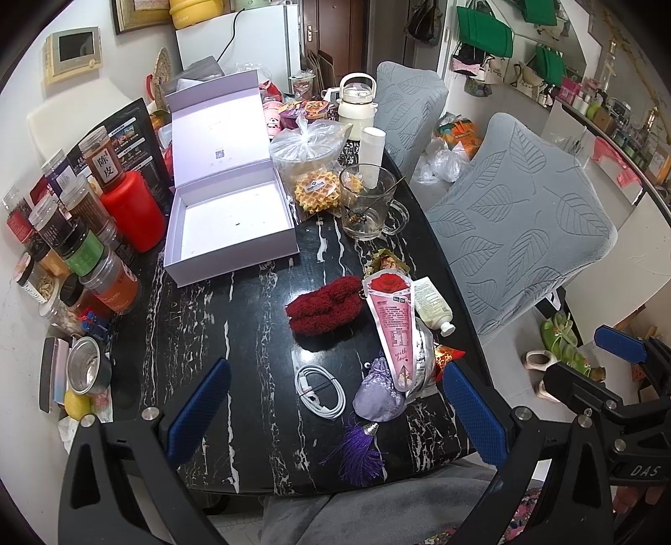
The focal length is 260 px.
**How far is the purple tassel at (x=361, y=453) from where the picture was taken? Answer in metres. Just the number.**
0.255

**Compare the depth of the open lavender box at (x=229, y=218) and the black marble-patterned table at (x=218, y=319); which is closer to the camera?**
black marble-patterned table

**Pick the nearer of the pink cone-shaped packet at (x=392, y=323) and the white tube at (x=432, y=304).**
pink cone-shaped packet

